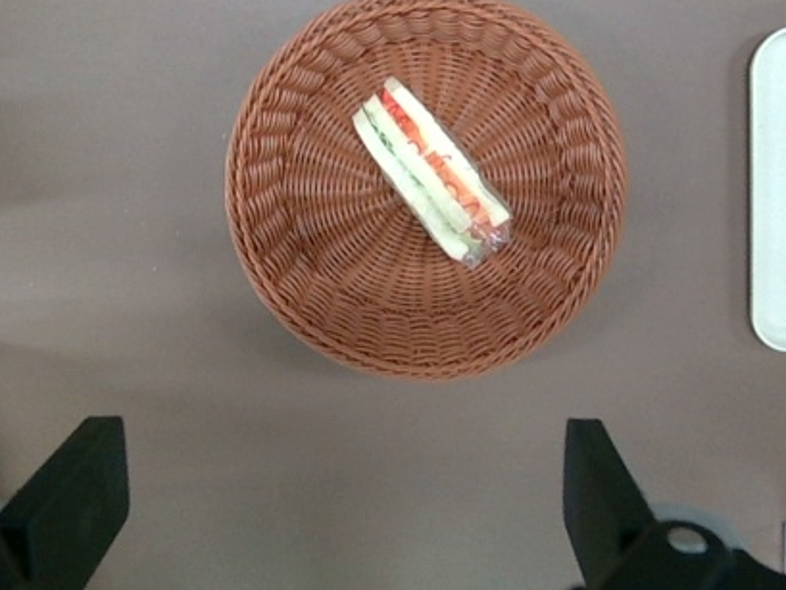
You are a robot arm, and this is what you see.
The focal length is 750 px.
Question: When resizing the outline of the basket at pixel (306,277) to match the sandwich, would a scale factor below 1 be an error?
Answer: no

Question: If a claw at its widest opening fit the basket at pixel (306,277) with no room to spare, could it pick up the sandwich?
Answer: yes

